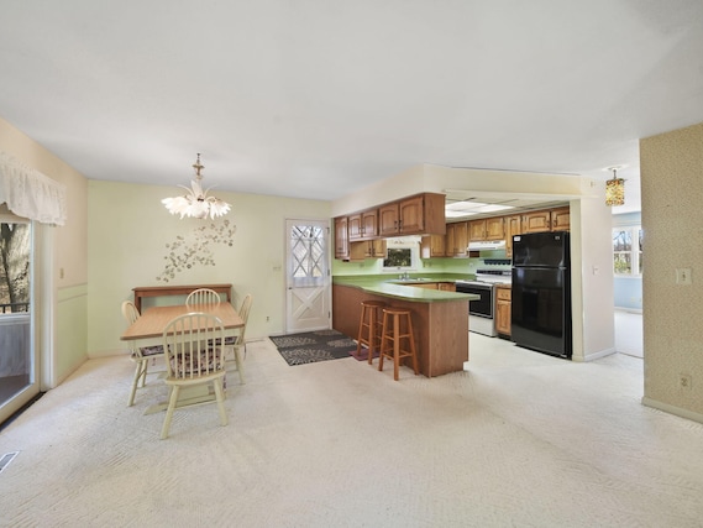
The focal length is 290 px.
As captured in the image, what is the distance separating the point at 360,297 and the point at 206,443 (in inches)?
117

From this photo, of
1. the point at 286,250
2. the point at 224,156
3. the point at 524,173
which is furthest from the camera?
the point at 286,250

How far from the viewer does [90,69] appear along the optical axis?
5.12 ft

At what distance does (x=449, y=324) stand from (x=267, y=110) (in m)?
2.82

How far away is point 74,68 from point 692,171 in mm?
4450

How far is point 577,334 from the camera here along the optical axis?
3.92 meters

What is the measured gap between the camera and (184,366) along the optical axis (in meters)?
2.21

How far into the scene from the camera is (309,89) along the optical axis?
6.02ft

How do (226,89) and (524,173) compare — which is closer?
(226,89)

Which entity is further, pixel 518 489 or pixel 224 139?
pixel 224 139

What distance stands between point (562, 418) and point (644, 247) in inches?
66.5

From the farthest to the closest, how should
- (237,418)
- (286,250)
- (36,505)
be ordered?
1. (286,250)
2. (237,418)
3. (36,505)

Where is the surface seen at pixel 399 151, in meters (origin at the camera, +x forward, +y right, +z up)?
(2.95, 0.47, 1.12)

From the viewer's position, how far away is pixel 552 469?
1888mm

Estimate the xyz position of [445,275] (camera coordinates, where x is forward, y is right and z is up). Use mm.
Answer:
(6671, 2065, -244)

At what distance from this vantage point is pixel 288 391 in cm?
286

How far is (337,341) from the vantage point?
4593 millimetres

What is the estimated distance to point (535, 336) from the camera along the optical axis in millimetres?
4268

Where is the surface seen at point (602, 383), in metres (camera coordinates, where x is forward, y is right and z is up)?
(3.23, 2.61, -1.25)

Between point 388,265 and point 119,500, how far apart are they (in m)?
5.10

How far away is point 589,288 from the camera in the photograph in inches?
154

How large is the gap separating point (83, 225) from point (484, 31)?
4651 millimetres
